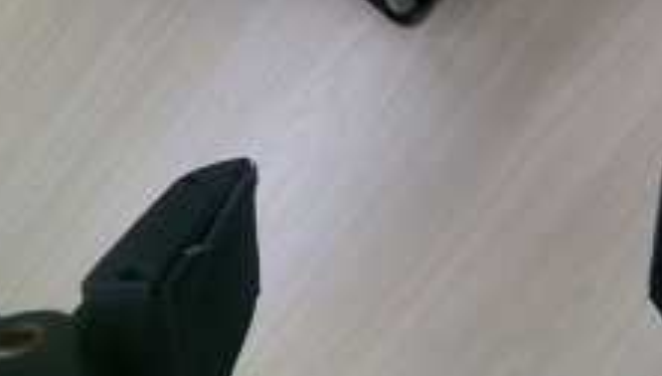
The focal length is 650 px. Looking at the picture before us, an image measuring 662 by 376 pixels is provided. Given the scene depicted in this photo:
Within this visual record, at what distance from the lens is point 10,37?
1.312ft

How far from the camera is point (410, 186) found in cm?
36.9

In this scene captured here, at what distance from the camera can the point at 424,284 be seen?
1.223ft

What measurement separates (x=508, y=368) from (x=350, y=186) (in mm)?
139

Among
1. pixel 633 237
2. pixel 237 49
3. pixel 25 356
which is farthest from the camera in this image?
pixel 237 49

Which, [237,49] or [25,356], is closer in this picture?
[25,356]

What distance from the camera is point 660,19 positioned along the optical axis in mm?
335

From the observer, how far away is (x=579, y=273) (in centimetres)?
35.7

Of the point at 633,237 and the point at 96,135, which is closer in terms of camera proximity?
the point at 633,237

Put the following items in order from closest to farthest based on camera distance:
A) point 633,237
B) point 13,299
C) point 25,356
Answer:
point 25,356 < point 633,237 < point 13,299

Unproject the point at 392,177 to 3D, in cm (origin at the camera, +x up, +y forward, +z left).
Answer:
(0.6, 37.0, -3.6)

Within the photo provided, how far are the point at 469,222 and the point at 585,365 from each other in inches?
4.16

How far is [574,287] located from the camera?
35.8 centimetres

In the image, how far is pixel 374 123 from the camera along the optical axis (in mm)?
369

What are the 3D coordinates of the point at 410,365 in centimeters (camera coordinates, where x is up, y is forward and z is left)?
(-10.3, 37.9, -4.7)

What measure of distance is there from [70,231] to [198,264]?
35.7 centimetres

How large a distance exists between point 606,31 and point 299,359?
0.845 feet

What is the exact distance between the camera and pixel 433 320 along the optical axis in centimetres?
37.4

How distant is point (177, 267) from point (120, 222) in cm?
34.4

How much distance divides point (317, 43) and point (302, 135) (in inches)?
2.11

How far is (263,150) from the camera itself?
0.38m

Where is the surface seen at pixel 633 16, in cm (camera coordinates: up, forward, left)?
(9.4, 33.8, -16.7)

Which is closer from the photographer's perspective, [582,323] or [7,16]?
[582,323]
